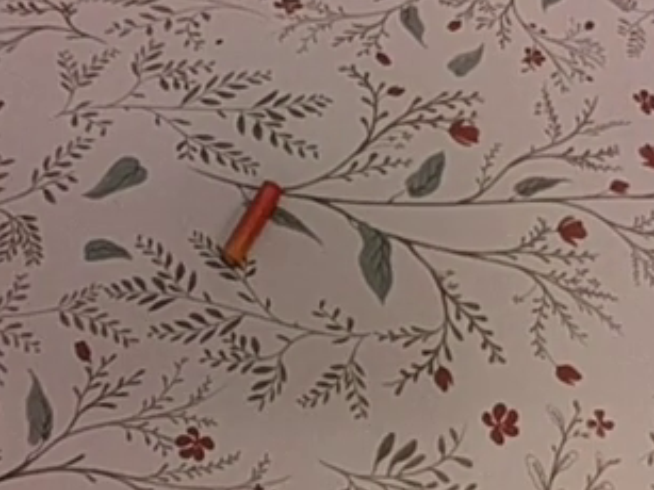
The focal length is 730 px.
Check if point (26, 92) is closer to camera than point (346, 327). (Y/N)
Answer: N
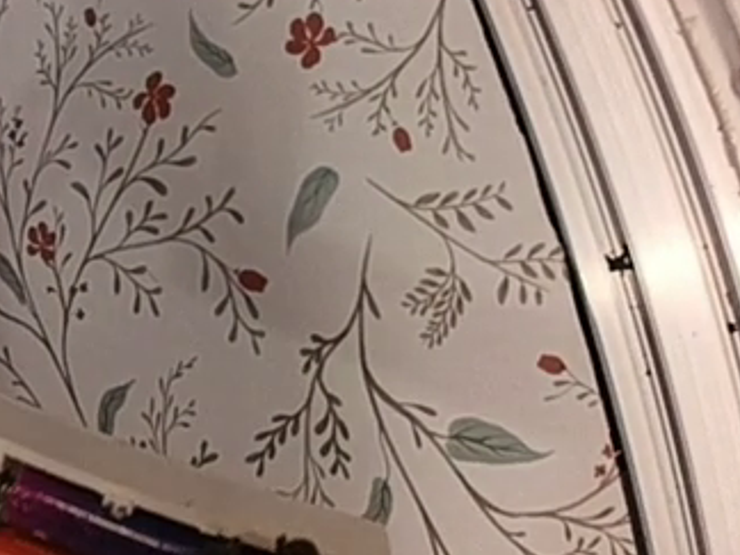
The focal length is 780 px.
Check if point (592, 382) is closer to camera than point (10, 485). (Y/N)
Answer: N
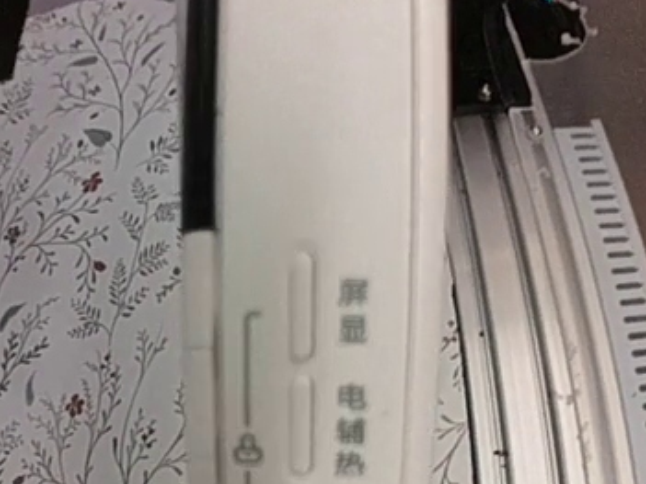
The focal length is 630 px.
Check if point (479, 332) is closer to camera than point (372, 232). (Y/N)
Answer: N
